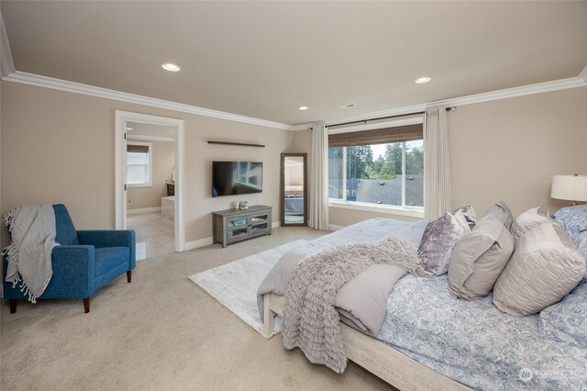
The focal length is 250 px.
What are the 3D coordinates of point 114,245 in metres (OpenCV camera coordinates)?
(-2.12, 0.59, 2.95)

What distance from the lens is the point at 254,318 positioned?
2.28m

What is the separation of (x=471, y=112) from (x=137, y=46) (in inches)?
168

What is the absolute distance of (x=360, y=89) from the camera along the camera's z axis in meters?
3.32

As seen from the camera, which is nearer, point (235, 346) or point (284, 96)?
point (235, 346)

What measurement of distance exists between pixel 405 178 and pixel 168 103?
4266mm

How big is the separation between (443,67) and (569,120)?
6.17 ft

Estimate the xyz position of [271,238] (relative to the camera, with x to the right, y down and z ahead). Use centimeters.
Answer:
(-45, 85, 497)

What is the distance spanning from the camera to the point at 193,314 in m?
2.37

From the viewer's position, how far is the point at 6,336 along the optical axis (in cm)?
202

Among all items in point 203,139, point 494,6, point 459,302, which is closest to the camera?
point 459,302

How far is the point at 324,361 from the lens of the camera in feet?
5.06

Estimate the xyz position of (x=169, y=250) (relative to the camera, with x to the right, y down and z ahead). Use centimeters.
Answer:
(-214, 94, 429)

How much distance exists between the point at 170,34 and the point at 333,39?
1.32m

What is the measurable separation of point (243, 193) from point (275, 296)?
132 inches

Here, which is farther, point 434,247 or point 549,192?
point 549,192

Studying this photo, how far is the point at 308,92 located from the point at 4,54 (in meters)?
3.04

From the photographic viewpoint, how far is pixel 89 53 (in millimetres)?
2303

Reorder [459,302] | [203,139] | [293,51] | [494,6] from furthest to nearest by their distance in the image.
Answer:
[203,139]
[293,51]
[494,6]
[459,302]

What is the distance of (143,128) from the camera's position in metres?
6.23

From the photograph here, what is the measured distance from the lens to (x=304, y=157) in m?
5.86

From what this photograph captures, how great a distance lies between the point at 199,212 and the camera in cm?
450

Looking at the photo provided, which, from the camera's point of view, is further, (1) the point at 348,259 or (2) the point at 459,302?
(1) the point at 348,259
